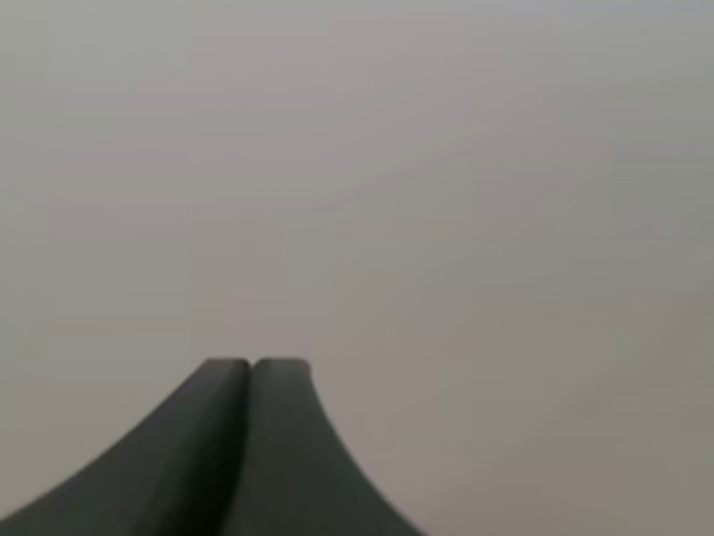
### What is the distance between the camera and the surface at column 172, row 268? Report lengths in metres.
0.457 metres.

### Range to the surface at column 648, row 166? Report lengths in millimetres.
457 millimetres.

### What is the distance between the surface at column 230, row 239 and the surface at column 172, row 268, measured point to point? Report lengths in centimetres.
3.4 centimetres.

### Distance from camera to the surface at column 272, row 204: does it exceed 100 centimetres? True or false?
False.

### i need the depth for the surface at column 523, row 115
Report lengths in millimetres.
443 millimetres.

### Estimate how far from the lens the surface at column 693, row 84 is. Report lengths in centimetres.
44.4 centimetres.

